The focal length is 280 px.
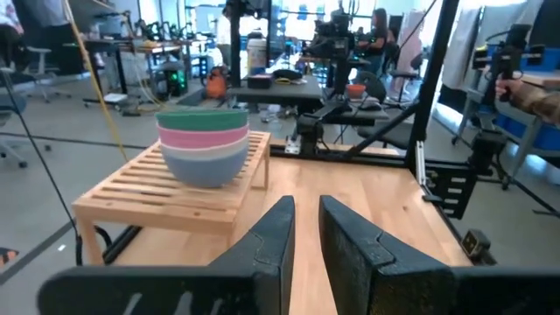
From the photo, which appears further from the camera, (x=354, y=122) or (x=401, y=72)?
(x=401, y=72)

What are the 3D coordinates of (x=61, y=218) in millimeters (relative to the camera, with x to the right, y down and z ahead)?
(-1517, 399, 1928)

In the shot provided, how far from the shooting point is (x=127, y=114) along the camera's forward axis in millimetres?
4013

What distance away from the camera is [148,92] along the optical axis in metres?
4.61

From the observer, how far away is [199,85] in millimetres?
5376

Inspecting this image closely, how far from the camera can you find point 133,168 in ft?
1.80

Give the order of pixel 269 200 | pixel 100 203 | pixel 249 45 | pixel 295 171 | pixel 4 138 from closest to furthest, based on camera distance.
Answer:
pixel 100 203, pixel 269 200, pixel 295 171, pixel 249 45, pixel 4 138

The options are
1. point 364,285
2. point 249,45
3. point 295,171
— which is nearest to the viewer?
point 364,285

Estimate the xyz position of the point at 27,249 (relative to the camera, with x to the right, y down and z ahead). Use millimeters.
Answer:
(-1505, 529, 1657)

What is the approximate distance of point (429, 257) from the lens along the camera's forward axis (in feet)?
0.21

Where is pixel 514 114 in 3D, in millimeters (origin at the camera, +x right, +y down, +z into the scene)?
(2377, -473, 2875)

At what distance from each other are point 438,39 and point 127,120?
395.8 centimetres

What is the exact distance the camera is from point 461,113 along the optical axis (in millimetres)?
4283

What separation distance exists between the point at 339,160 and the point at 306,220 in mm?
374

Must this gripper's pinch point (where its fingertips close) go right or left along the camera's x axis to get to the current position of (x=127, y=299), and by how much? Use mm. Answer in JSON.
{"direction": "left", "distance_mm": 30}

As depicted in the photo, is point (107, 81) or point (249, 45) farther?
point (107, 81)

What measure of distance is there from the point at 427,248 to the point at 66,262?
6.078ft

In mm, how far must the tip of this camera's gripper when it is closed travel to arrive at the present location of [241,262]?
54

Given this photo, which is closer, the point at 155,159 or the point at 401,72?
the point at 155,159

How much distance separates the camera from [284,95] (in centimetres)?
132.7

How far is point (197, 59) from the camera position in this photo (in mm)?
5423

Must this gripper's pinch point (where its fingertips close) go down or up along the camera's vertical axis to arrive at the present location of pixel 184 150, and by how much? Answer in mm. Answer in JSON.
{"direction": "up", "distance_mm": 34}

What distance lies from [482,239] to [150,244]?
2.287ft

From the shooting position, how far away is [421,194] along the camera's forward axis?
0.85 meters

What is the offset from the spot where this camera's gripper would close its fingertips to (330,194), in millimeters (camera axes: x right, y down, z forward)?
(128, 80, 707)

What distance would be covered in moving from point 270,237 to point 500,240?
8.761 feet

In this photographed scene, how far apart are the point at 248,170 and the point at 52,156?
10.059 ft
